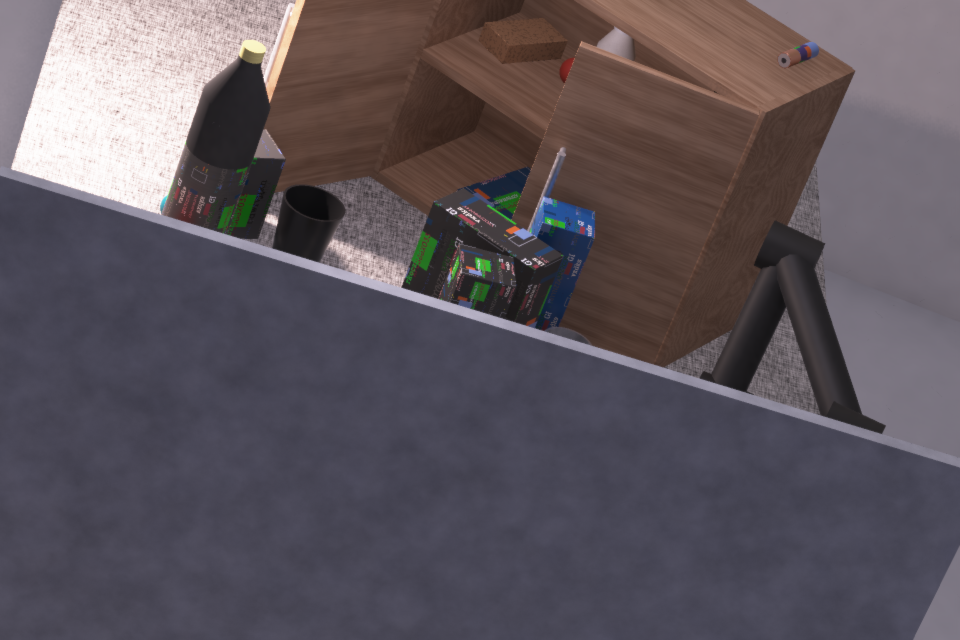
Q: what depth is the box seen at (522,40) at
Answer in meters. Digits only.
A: 4.98
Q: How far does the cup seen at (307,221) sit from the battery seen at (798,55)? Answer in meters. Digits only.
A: 0.67
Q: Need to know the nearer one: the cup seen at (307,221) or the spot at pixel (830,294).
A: cup seen at (307,221)
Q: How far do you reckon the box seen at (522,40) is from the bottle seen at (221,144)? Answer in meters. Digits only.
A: 0.56
